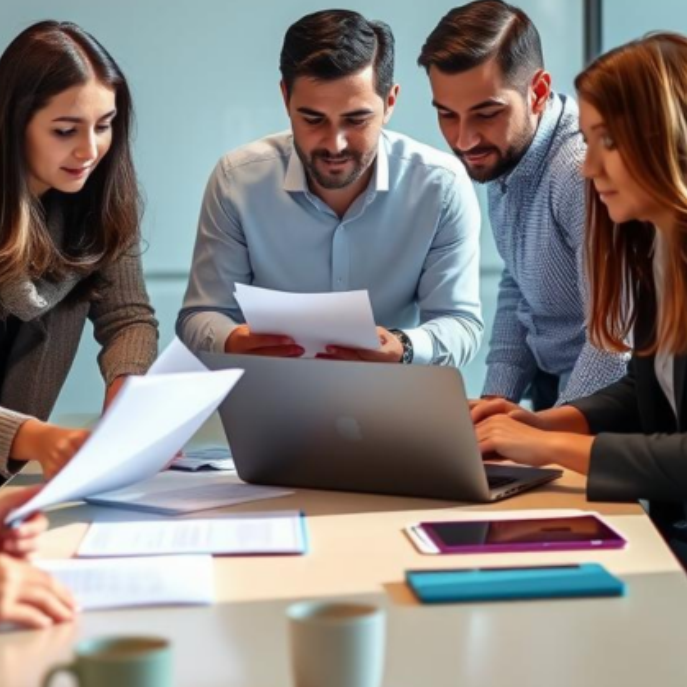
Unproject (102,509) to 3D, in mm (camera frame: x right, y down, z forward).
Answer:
(-320, 219, 2058)

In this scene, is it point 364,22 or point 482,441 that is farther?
point 364,22

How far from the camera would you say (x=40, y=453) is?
7.11ft

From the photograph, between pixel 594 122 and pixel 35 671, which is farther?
pixel 594 122

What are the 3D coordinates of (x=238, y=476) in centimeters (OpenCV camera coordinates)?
(-15, 19, 226)

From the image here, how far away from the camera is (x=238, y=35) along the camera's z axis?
447 centimetres

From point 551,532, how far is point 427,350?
97 cm

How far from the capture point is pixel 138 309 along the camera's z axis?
2764 mm

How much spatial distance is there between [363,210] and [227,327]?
38 centimetres

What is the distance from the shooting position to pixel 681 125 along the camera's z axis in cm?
203

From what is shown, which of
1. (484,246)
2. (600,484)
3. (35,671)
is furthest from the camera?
(484,246)

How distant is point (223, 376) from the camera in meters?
1.97

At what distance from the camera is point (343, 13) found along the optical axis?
9.39ft

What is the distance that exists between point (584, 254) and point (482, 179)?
551 millimetres

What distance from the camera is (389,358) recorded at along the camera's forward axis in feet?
8.25

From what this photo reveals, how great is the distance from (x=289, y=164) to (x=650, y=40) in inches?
42.8

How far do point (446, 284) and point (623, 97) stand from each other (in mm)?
992

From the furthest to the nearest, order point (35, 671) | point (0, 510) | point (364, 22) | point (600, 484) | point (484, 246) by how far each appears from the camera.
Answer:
point (484, 246)
point (364, 22)
point (600, 484)
point (0, 510)
point (35, 671)

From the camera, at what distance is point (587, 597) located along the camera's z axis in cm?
159

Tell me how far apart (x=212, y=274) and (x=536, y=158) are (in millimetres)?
678

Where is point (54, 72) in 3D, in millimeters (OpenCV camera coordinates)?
(-474, -444, 2509)

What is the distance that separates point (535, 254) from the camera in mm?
2913

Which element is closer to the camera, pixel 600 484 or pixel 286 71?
pixel 600 484
